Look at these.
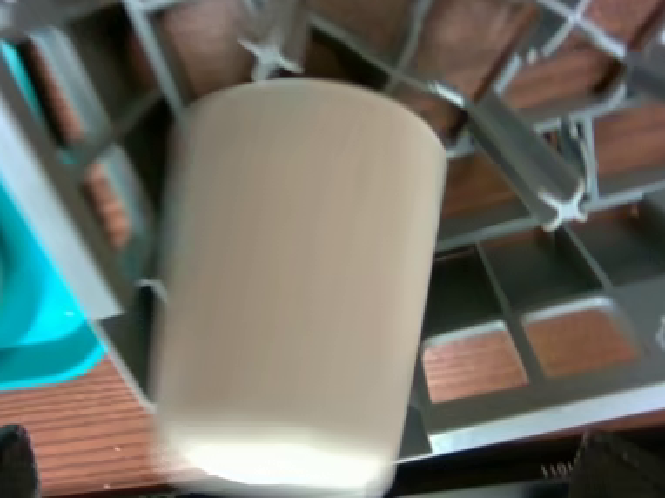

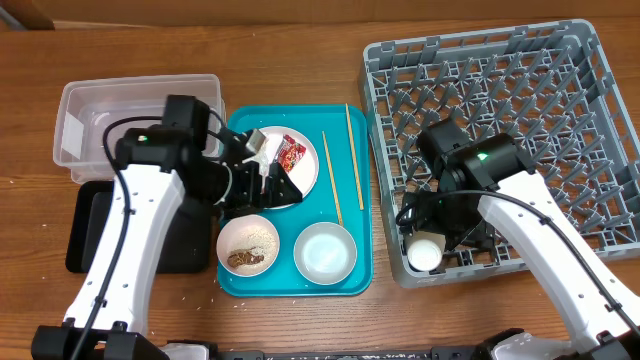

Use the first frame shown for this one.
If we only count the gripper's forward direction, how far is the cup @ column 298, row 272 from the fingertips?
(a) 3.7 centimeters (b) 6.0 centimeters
(a)
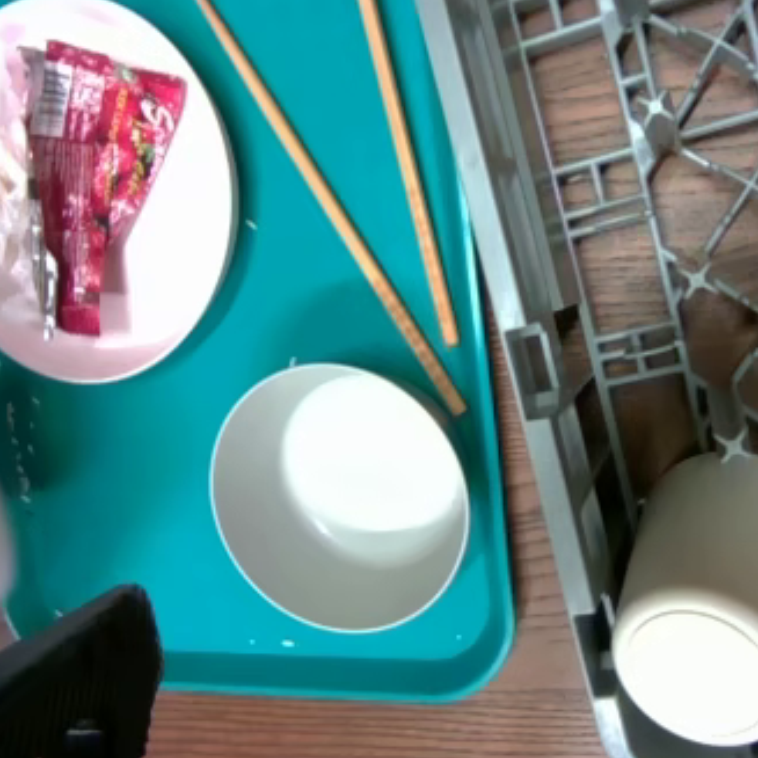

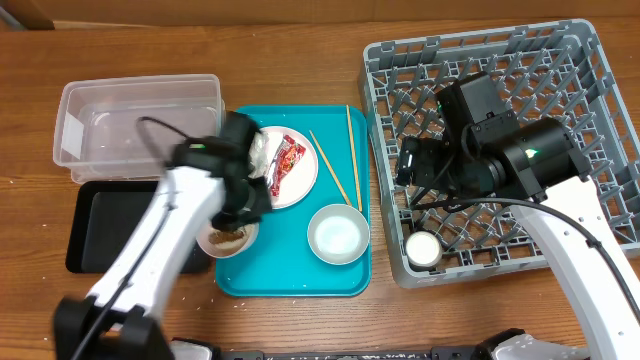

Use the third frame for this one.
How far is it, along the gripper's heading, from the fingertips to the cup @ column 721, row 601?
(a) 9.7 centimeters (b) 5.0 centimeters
(a)
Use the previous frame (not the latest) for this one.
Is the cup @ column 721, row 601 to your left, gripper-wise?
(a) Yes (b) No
(b)
